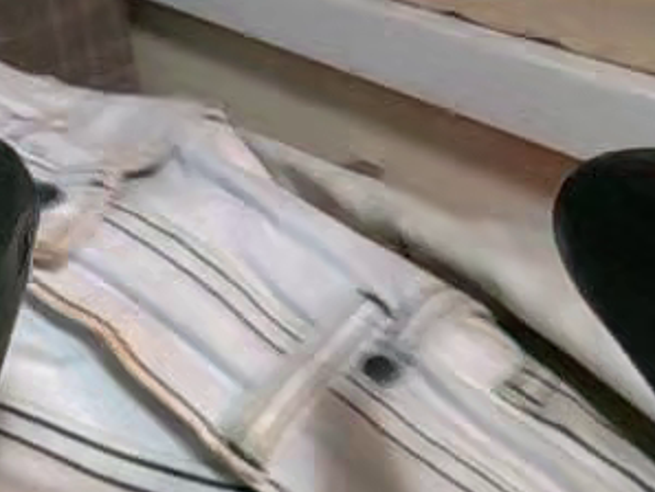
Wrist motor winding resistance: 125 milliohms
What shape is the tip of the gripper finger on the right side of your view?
The tip is rounded, with a smooth curved end.

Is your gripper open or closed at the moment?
It's open.

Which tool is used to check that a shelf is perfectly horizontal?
A spirit level.

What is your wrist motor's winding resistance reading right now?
125 milliohms.

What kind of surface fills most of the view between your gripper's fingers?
Pale, striped fabric.

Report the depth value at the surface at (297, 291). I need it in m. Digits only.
0.219

